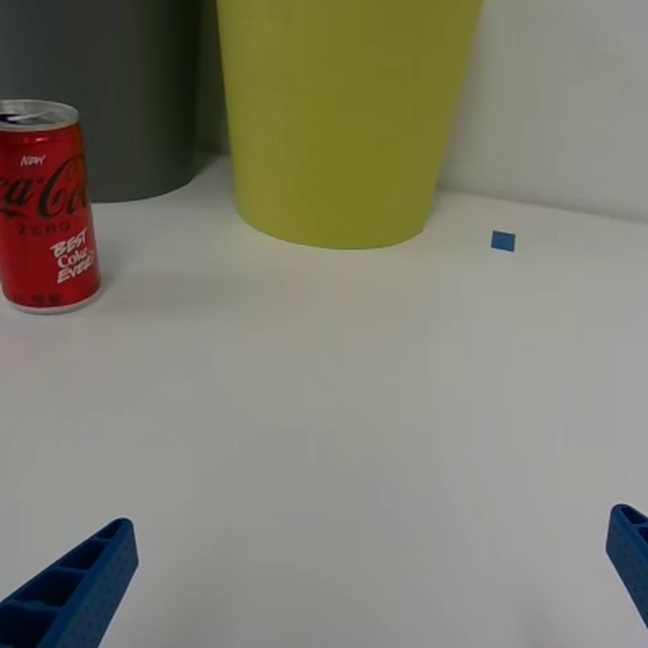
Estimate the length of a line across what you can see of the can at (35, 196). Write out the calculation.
True size ≈ 11.2 cm
Endpoints: (24, 100), (50, 311)
Size in pixels = √((50 - 24)² + (311 - 100)²) = 213 px
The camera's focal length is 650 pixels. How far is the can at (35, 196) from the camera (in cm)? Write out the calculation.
Distance = focal length × true size / size in pixels = 650 × 11.2 / 213 = 34.2 cm
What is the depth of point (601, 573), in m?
0.245
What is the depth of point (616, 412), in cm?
33.6
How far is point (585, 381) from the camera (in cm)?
35.9
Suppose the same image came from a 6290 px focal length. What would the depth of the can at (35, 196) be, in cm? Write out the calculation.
Distance = focal length × true size / size in pixels = 6290 × 11.2 / 213 = 330.7 cm
